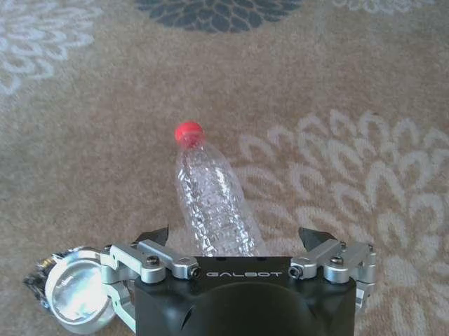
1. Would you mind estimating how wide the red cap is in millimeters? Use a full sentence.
The physical width of the red cap comes out to 32 millimetres.
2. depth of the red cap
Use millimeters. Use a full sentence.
From the lens, the red cap is about 301 millimetres away.
